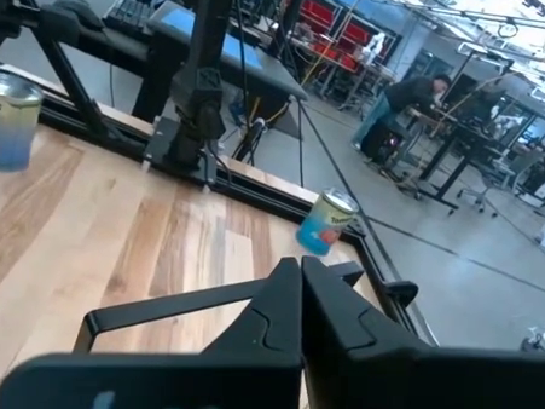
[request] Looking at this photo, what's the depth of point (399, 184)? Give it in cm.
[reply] 518
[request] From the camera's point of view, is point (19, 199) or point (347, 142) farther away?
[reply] point (347, 142)
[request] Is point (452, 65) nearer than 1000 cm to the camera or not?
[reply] yep
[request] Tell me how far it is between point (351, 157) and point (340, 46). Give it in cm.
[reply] 145
